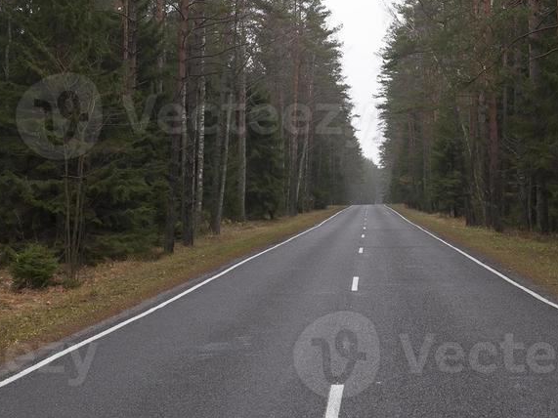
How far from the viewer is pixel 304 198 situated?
70226 mm

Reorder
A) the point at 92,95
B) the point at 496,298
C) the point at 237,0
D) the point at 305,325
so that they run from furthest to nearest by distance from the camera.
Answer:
the point at 237,0 > the point at 92,95 > the point at 496,298 > the point at 305,325

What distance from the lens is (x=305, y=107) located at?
2188 inches

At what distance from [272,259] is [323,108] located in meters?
45.5

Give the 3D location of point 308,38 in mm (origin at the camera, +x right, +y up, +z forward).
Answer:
(2097, 11887, 48854)

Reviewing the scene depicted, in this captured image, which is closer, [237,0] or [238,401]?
[238,401]

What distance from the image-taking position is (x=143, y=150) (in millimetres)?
23329

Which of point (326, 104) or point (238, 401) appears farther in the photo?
point (326, 104)

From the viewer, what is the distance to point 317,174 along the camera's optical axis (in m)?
77.7

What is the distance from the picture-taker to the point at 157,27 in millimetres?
26567

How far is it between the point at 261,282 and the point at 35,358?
662 cm

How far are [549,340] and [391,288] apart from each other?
200 inches

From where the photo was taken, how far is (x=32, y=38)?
19443 mm

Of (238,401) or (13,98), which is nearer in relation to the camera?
(238,401)

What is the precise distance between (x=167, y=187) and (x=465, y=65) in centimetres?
1406

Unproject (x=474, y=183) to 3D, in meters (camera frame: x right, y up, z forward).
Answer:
(10.29, 1.40, 36.89)

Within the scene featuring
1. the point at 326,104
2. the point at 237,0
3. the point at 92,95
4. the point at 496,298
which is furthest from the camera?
the point at 326,104

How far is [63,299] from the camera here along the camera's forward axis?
1530 centimetres

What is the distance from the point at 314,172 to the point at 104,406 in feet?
227

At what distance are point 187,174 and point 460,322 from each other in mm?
20140

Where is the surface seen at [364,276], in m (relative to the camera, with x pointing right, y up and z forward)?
(1.92, -1.42, 15.82)

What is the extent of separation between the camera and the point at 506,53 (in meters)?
26.5

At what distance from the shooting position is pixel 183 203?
2675cm
